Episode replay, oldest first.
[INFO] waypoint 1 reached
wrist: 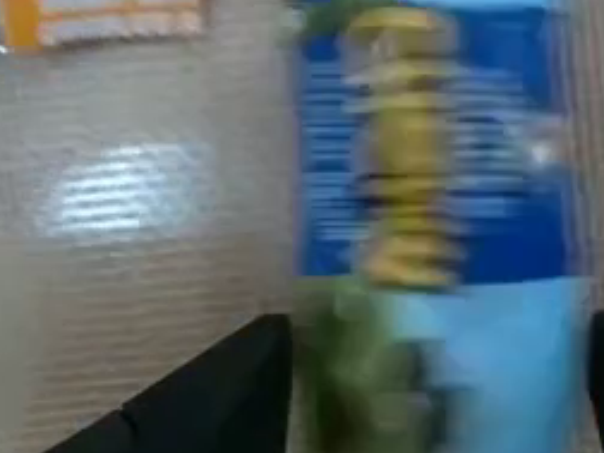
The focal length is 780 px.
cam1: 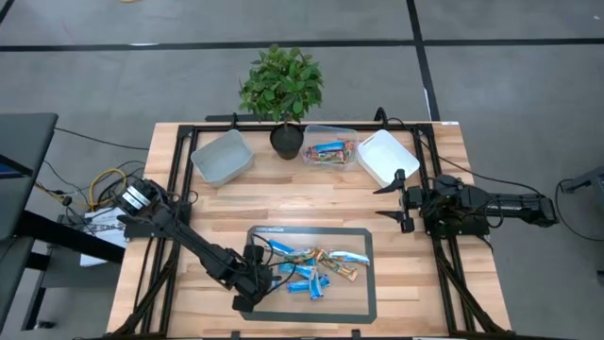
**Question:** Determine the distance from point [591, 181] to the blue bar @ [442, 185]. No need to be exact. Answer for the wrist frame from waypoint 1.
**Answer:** 3 cm

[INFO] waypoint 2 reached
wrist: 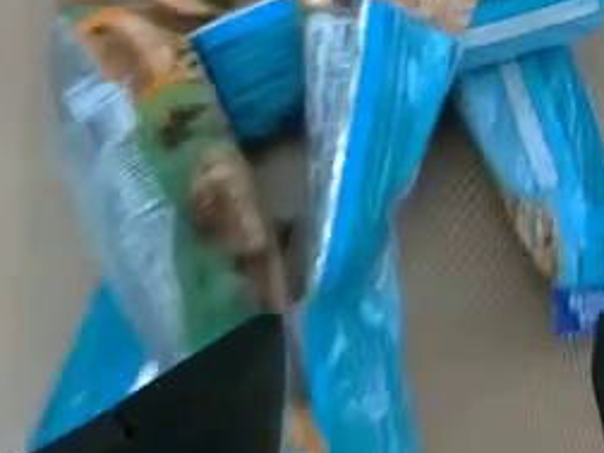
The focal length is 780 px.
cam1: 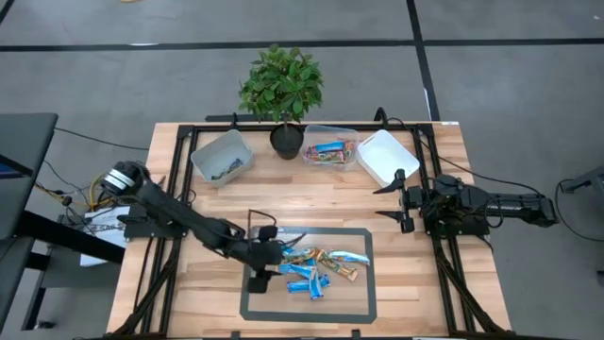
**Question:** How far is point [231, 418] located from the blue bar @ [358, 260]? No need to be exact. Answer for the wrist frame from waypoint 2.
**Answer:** 9 cm

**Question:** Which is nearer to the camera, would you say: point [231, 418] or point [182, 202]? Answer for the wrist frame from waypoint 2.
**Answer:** Point [231, 418]

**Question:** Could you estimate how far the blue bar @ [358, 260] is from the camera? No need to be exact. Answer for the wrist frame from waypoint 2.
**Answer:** 17 cm

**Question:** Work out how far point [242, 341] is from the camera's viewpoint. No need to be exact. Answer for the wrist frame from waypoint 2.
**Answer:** 9 cm

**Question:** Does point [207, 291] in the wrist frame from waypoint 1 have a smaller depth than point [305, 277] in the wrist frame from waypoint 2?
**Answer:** Yep

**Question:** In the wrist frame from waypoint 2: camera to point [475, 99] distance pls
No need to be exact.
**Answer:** 18 cm

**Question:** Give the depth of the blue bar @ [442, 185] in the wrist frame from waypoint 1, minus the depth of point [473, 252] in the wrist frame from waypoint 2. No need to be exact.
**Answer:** -11 cm

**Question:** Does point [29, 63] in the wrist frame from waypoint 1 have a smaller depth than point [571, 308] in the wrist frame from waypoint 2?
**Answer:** Yep

